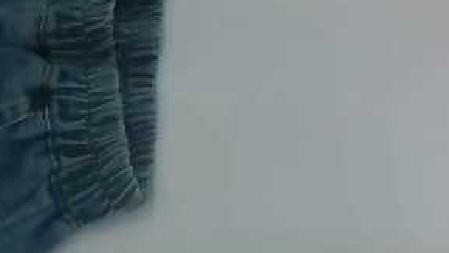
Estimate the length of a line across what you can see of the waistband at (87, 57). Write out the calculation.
Actual size ≈ 6.0 cm
Edge pixels: (50, 54), (157, 63)
Size in pixels = √((157 - 50)² + (63 - 54)²) = 107 px
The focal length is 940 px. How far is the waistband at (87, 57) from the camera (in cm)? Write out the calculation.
Distance = focal length · actual size / size in pixels = 940 · 6.0 / 107 = 52.7 cm
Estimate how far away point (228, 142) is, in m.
0.503
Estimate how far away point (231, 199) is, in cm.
48.4
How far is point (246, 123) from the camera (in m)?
0.508
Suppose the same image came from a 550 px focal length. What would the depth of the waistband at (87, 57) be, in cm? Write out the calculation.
Distance = focal length · actual size / size in pixels = 550 · 6.0 / 107 = 30.8 cm
